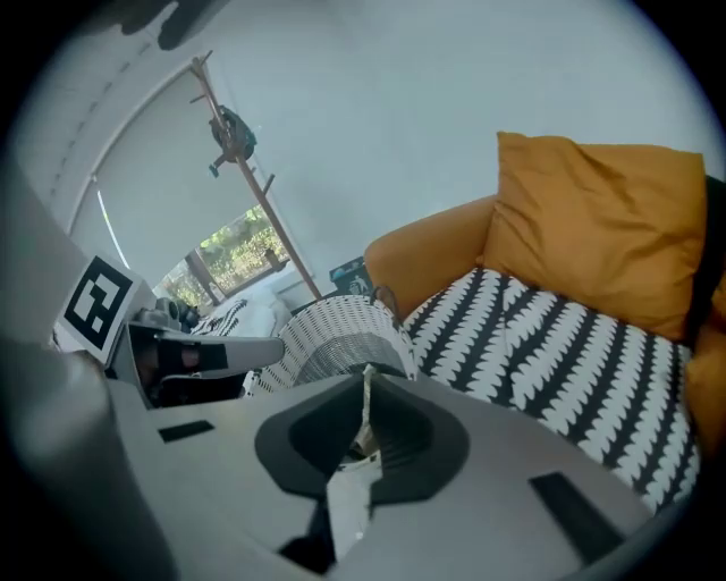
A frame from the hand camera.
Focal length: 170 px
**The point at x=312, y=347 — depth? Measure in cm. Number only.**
55.2

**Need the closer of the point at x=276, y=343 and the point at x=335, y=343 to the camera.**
point at x=276, y=343

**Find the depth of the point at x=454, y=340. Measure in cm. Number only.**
28.0

